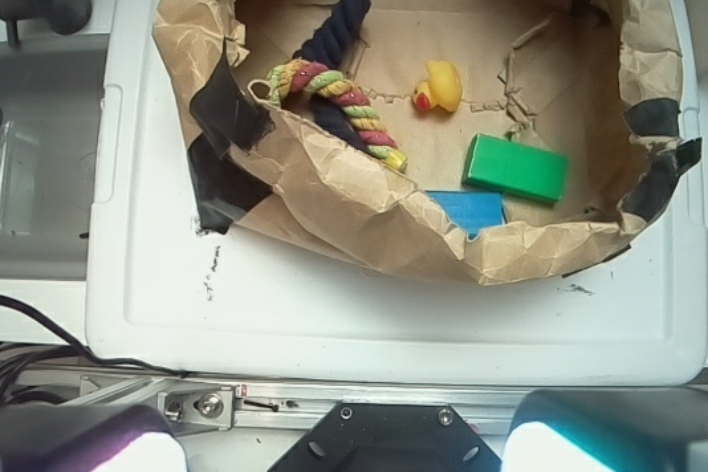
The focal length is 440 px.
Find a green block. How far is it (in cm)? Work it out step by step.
Position in the image: (517, 169)
Edge pixels: (467, 159), (565, 180)
Span in pixels = √((565 − 467)² + (180 − 159)²) = 100 px
Real span ≈ 6.4 cm
Depth = focal length × real span / span in pixels = 440 × 6.4 / 100 = 28.2 cm
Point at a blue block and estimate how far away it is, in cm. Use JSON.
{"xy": [468, 206], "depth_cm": 27.5}
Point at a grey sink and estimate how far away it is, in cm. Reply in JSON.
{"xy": [5, 177], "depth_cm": 34.8}
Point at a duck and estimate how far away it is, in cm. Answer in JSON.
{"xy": [436, 85], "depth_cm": 27.3}
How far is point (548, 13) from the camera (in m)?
0.287
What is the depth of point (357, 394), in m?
0.283
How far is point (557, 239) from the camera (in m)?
0.183
